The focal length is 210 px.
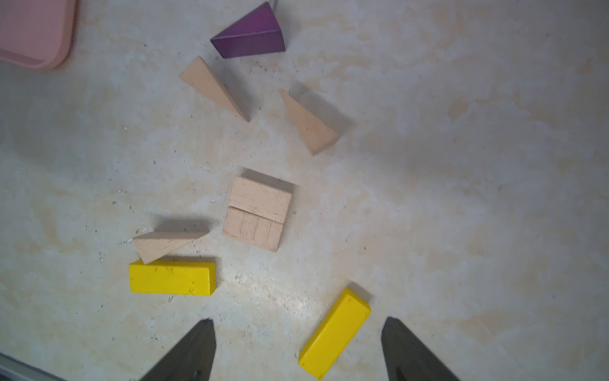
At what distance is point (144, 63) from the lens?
0.22m

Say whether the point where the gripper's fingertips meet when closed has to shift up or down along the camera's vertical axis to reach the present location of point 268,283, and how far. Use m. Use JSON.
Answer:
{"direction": "down", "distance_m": 0.037}

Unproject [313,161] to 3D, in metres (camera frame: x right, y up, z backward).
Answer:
(0.013, 0.033, -0.218)

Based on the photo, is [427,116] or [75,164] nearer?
[427,116]

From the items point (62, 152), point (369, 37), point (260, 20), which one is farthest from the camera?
point (62, 152)

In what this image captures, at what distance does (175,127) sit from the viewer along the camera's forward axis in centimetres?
22.5

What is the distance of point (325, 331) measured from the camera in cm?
21.7

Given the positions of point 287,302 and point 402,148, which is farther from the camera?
point 287,302

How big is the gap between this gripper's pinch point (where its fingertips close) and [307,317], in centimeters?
15.5

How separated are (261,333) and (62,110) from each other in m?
0.32

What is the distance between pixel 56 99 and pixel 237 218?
0.776 ft

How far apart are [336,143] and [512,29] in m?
0.18

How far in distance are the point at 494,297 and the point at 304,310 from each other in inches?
7.67

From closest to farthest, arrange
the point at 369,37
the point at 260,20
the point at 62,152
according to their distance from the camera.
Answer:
the point at 260,20
the point at 369,37
the point at 62,152

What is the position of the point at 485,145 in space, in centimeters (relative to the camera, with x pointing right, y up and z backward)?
(17.8, 4.6, -20.5)

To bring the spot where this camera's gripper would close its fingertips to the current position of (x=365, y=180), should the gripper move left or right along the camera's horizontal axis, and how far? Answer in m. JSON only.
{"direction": "right", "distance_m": 0.065}

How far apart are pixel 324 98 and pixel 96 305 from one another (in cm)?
34.0

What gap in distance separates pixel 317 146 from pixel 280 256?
0.11 m

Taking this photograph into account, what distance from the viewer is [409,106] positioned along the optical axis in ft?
0.68

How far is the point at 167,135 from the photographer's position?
22.6 cm

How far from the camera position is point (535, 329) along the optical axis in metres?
0.22

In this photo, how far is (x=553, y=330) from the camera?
21.6 cm

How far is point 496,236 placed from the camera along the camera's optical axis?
0.21 m

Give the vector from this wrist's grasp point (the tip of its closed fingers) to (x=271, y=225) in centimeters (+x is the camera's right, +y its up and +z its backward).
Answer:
(-3.0, 2.3, -11.7)

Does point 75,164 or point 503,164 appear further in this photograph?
point 75,164

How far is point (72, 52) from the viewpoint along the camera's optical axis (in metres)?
0.23

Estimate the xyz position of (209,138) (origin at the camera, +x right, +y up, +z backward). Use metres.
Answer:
(-0.095, 0.057, -0.223)
